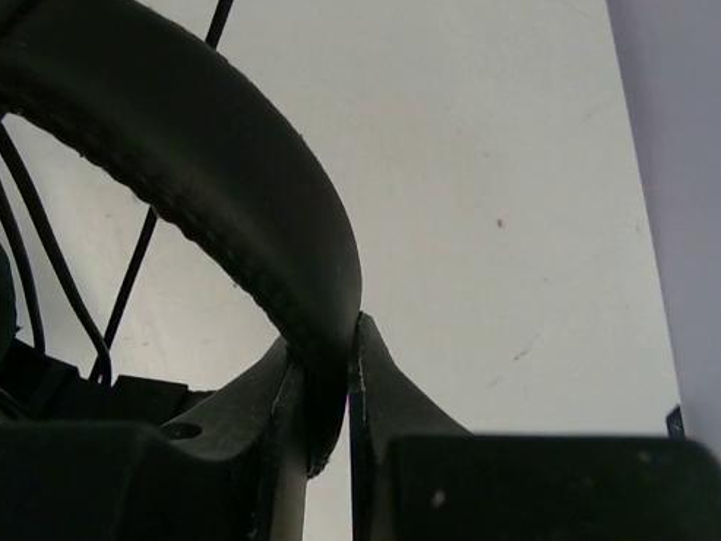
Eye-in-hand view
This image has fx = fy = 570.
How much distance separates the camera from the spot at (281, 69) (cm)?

Its depth is about 35 centimetres.

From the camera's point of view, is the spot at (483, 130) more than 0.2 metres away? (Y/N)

Y.

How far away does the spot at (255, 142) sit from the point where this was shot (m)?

0.10 metres from the camera.

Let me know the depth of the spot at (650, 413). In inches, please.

Roughly 23 inches.

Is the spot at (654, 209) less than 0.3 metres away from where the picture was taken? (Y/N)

N.

